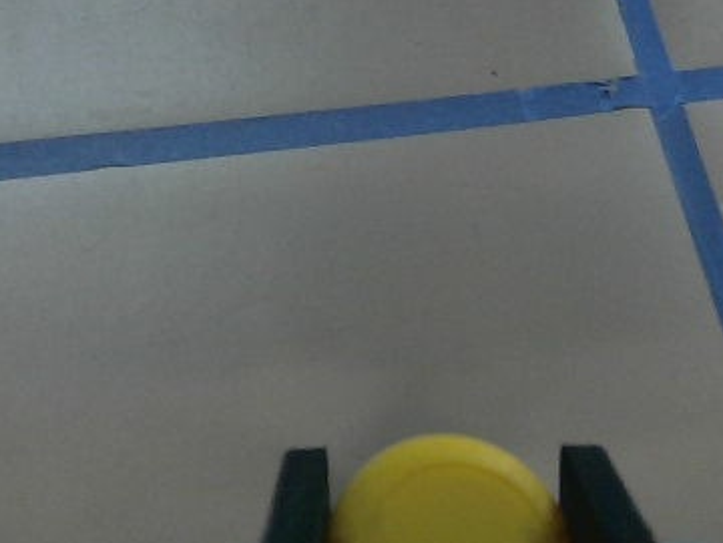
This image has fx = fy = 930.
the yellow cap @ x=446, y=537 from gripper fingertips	2.2 cm
